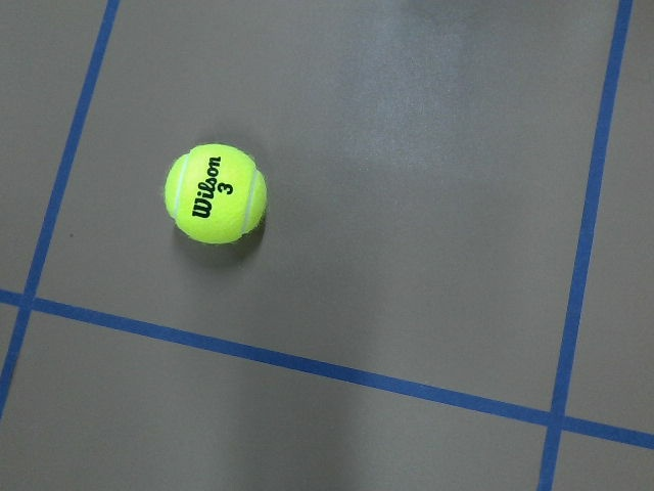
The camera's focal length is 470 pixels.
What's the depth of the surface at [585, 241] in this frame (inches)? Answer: 13.6
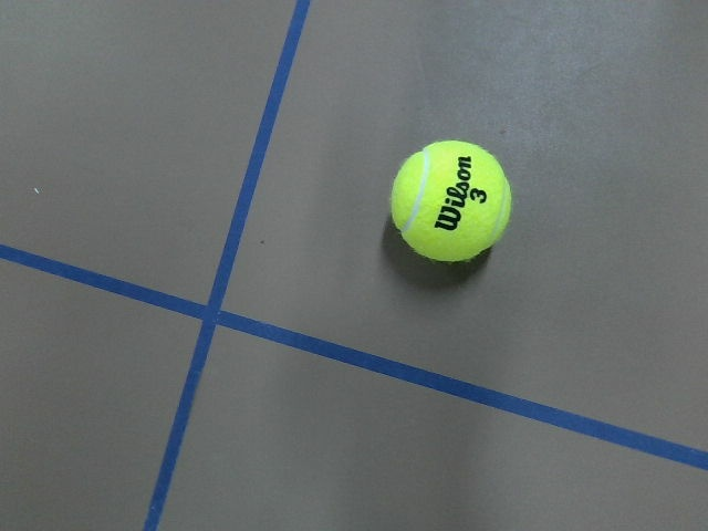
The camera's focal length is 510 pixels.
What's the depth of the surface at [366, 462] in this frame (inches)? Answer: 12.8
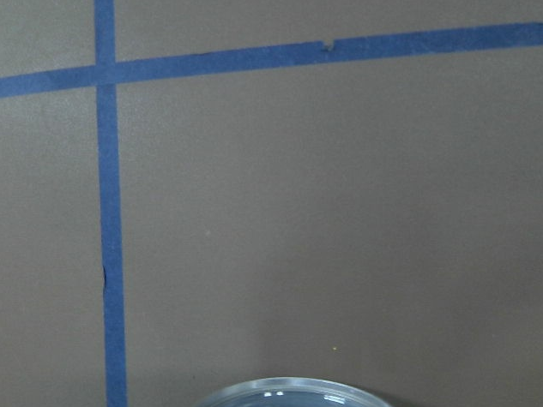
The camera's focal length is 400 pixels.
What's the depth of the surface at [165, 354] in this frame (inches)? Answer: 7.1
